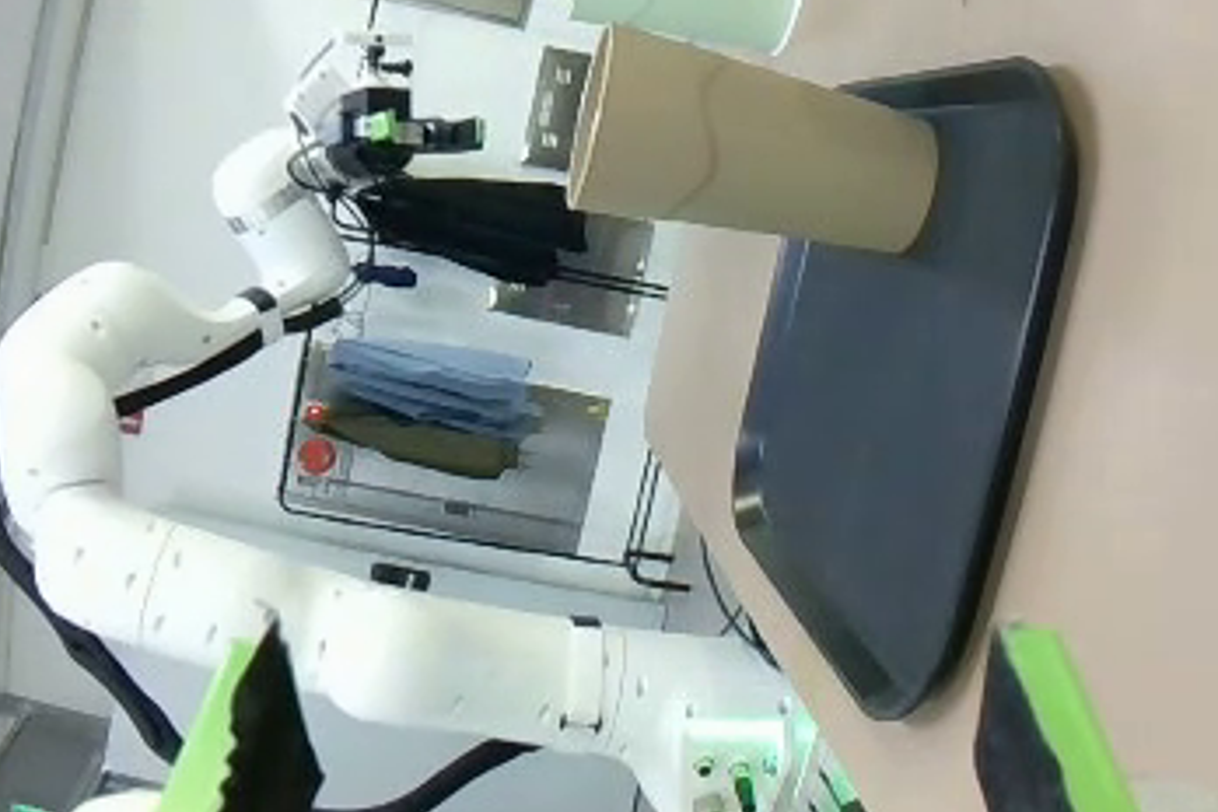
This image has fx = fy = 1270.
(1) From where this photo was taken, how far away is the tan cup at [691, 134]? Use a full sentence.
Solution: The tan cup at [691, 134] is at a depth of 531 mm.
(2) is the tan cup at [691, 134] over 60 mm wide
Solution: yes
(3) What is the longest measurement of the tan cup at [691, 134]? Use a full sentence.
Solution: The true length of the tan cup at [691, 134], not its pixel size, is 161 mm.
